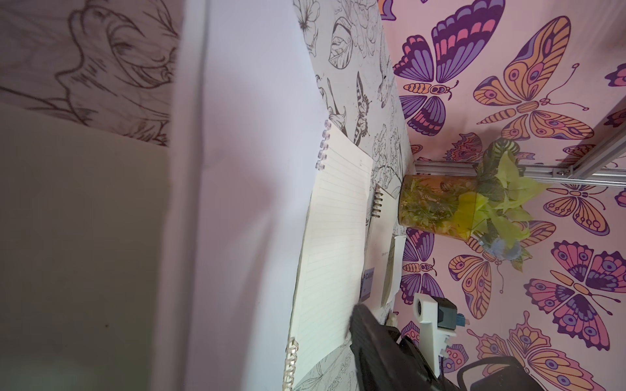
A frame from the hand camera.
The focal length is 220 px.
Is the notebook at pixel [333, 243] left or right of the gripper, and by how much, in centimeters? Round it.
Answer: Right by 4cm.
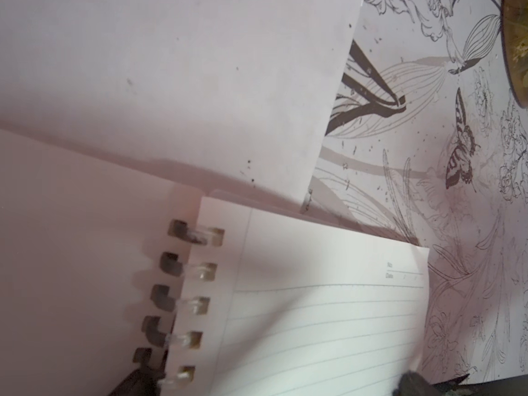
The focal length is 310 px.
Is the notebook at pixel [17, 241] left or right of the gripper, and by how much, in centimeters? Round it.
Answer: Left by 6cm.
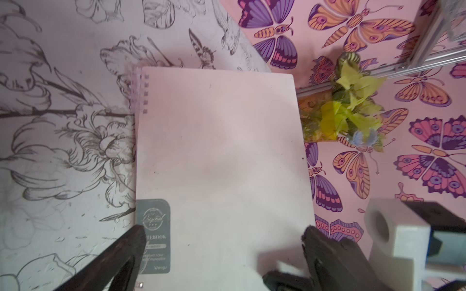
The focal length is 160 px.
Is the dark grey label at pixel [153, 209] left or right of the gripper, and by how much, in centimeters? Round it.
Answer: Left by 7cm.
